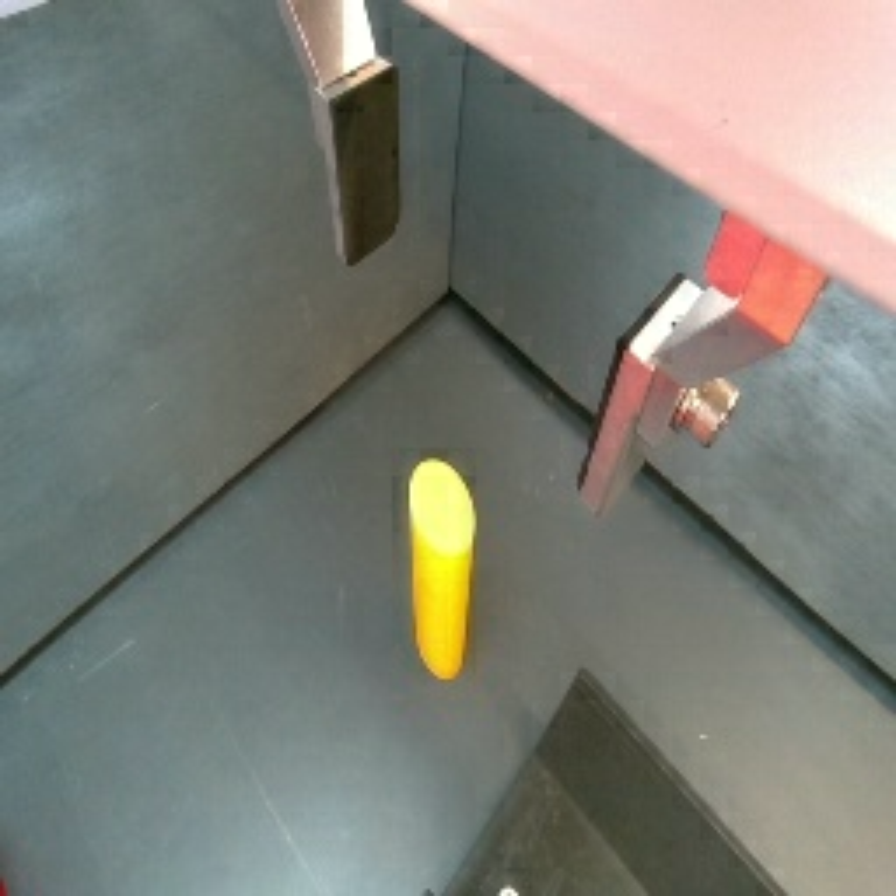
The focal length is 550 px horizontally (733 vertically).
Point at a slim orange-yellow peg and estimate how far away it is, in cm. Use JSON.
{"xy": [442, 516], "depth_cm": 21.1}
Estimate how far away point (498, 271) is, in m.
0.39
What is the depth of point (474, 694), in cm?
28.1
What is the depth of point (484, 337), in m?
0.40
